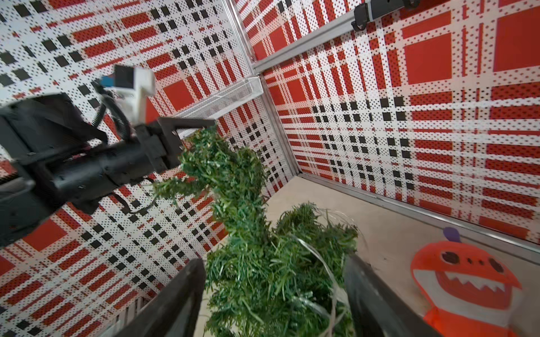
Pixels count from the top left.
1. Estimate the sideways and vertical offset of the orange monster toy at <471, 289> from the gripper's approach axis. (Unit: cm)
28.4 cm to the right, 18.1 cm down
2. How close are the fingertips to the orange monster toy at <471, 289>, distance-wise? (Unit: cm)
35.3 cm
